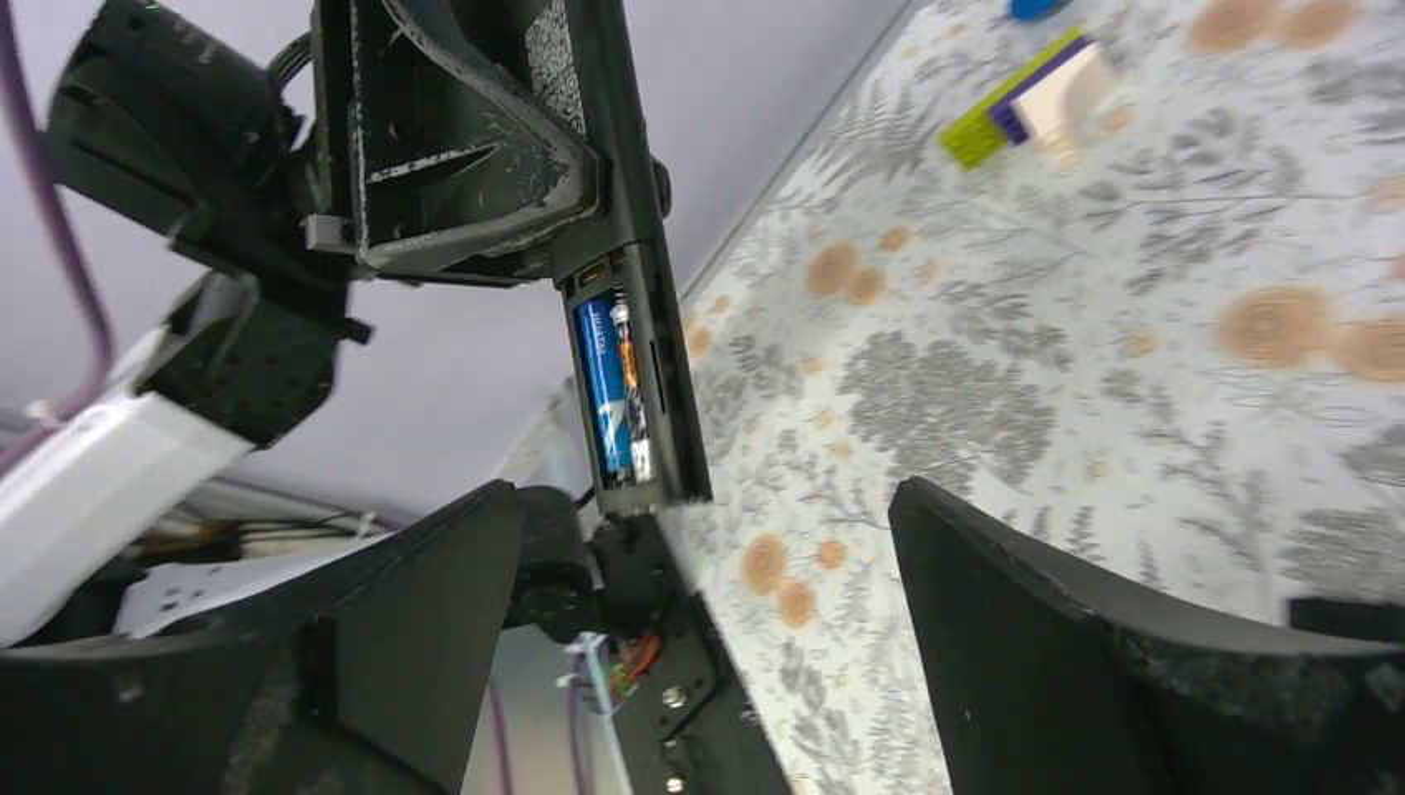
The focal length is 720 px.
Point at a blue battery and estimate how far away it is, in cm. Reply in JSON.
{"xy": [602, 360], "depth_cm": 17.3}
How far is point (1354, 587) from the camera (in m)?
0.262
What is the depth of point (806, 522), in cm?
46.5
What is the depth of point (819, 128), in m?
0.618
